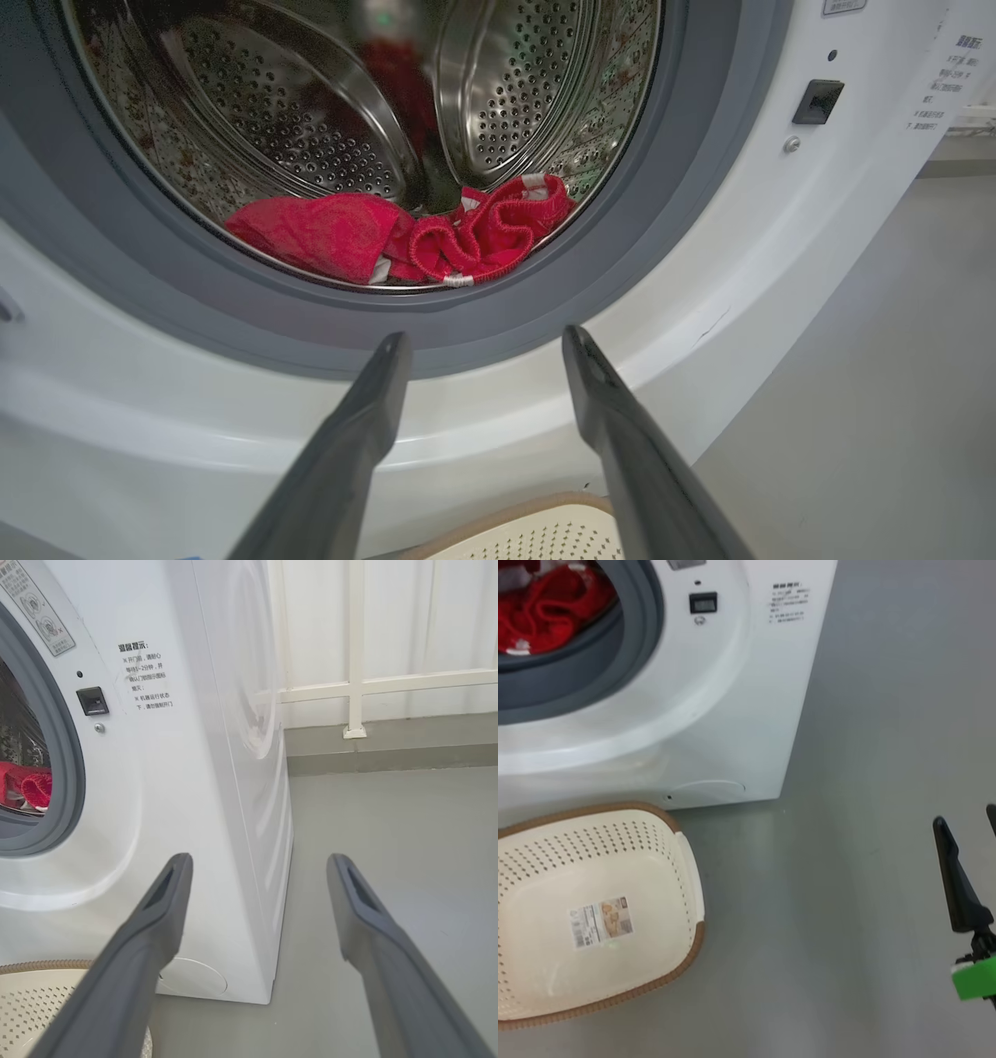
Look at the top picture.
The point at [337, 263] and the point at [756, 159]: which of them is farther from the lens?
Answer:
The point at [337, 263].
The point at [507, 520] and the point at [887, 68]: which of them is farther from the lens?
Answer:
The point at [507, 520].
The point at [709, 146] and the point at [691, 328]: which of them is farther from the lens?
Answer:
The point at [691, 328].
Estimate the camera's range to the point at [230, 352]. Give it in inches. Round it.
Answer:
7 inches.
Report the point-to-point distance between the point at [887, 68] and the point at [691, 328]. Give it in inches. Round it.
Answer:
7 inches.
